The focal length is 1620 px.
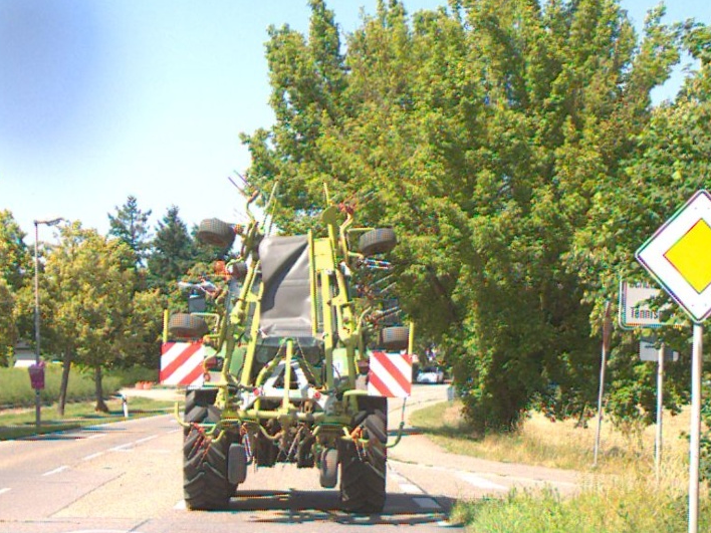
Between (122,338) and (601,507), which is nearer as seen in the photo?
(601,507)

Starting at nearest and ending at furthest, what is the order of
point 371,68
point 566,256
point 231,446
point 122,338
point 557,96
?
point 231,446, point 566,256, point 557,96, point 371,68, point 122,338

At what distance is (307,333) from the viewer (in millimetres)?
15831

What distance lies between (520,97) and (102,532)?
31.1 metres

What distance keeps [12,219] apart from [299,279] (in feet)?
174

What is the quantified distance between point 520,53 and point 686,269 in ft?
115

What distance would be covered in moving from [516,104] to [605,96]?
9.81 feet

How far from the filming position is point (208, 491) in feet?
58.2

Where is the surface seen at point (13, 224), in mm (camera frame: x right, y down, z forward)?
(-14017, -1630, 66333)

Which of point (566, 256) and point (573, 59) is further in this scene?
point (573, 59)

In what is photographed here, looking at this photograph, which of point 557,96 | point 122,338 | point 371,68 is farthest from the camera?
point 122,338

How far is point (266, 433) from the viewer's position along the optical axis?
16.2 m

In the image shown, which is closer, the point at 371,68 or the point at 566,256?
the point at 566,256

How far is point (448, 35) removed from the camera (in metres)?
45.8

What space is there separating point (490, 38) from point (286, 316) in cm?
2974

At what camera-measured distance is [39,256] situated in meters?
68.0

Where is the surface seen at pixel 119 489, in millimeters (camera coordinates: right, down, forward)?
(-3255, 2917, 22100)

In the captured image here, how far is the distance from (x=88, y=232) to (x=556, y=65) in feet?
121

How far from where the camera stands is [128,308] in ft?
259

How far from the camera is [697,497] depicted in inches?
619

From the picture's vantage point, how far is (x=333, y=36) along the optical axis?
158 feet

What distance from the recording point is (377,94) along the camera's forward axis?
154ft

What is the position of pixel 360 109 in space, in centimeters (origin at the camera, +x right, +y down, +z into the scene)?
(12, -413, 4535)
